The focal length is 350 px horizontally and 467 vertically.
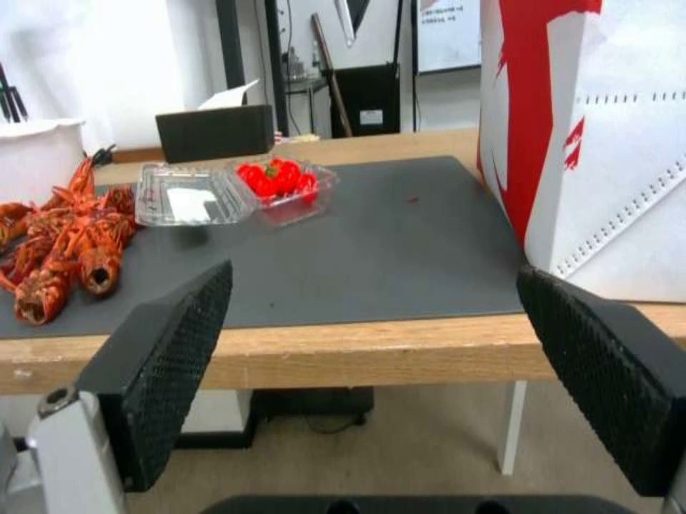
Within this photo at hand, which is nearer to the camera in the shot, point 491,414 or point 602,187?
point 602,187

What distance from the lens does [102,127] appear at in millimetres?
814

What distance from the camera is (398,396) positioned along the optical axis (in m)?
1.34

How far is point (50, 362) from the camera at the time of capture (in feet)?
0.78

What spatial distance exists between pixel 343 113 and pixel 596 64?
267.9cm

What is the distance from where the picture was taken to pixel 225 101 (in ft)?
2.50

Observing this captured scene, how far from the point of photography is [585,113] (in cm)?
19.9

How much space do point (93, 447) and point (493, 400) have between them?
4.681ft

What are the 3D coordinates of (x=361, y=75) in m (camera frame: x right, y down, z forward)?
(0.116, -1.080, 2.688)

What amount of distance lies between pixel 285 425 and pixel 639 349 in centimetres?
130.2

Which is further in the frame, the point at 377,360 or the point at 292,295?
the point at 292,295

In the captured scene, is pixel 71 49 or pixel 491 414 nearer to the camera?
pixel 71 49

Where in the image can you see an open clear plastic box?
(228, 193)

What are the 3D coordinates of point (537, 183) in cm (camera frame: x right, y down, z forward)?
(13.4, -4.1, 24.3)

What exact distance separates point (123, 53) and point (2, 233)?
0.49 m

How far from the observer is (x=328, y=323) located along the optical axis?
23.9 centimetres

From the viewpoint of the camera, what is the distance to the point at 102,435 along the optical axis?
65 millimetres

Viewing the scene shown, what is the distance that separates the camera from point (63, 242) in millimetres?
311
